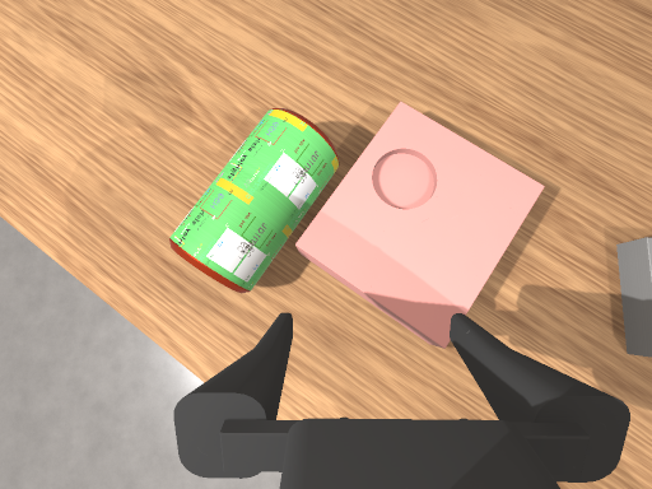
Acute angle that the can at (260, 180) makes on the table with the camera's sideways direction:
56°
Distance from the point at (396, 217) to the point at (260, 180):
97 millimeters
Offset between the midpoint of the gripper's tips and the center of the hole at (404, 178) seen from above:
107 millimeters
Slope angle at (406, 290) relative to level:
0°
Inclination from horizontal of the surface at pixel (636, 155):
0°
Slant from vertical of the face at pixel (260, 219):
55°
